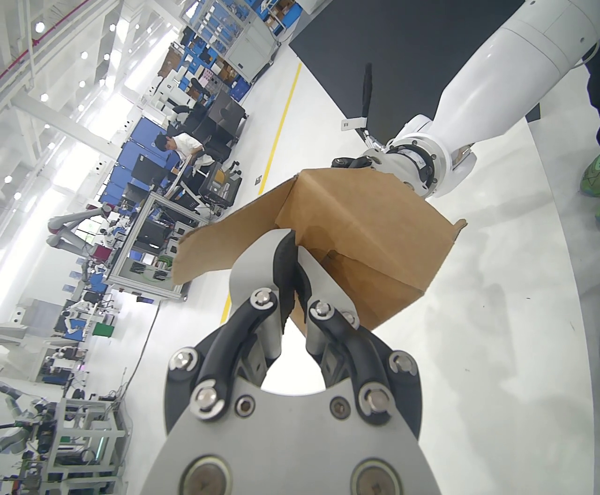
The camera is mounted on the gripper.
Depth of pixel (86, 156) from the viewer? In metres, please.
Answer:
6.39
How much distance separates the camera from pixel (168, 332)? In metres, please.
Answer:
2.97
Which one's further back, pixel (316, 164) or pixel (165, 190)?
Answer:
pixel (165, 190)
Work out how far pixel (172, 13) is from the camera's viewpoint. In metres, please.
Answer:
5.70
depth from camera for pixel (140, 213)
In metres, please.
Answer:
2.73
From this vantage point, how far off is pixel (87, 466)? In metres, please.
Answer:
2.37
